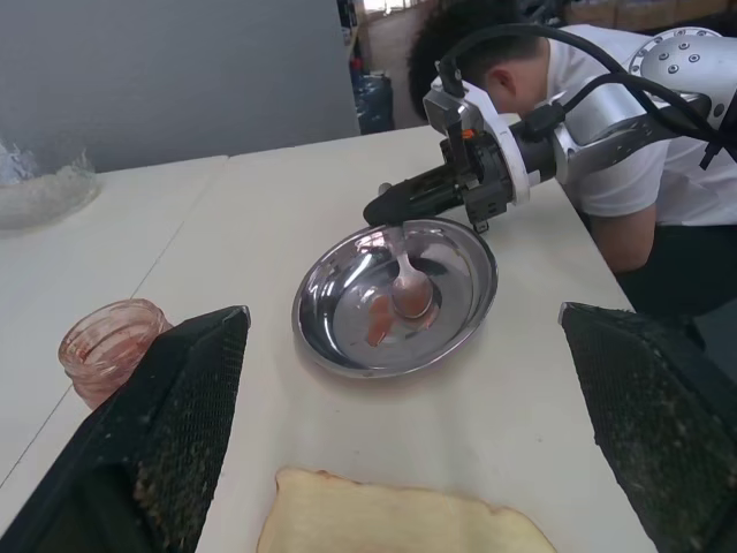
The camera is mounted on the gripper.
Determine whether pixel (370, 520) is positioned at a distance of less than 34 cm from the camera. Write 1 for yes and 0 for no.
1
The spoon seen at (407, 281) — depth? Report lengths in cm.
Depth: 32.6 cm.
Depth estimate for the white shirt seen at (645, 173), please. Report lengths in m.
Estimated at 0.505 m.
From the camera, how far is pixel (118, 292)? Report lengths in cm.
I'd say 41.4 cm.
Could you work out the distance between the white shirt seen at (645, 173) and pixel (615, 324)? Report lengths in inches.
Close to 20.4 in.
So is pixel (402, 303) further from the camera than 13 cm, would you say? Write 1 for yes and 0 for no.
1
